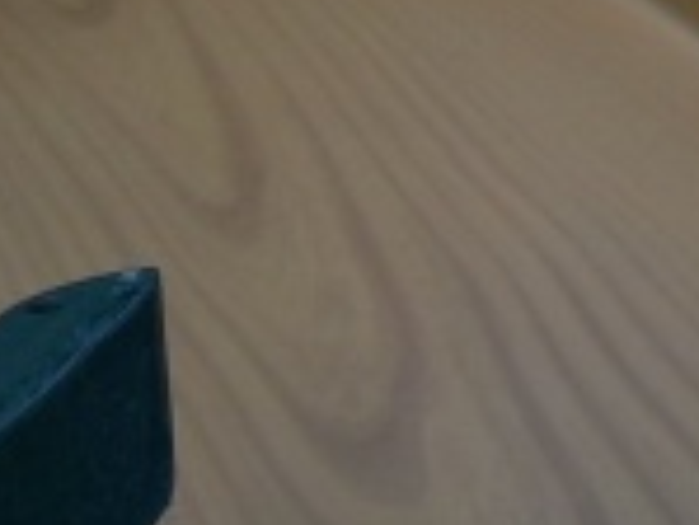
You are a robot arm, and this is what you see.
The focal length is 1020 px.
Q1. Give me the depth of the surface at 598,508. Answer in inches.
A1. I'd estimate 7.0 inches.

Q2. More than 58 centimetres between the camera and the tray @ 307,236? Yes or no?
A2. No

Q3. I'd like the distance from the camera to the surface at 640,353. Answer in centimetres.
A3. Roughly 20.0 centimetres from the viewpoint.

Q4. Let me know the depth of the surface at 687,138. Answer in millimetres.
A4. 244 millimetres, roughly.

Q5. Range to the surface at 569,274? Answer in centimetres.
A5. It's roughly 21.7 centimetres from the lens.

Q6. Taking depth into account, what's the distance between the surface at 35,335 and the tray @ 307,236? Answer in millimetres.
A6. Somewhere around 152 millimetres.

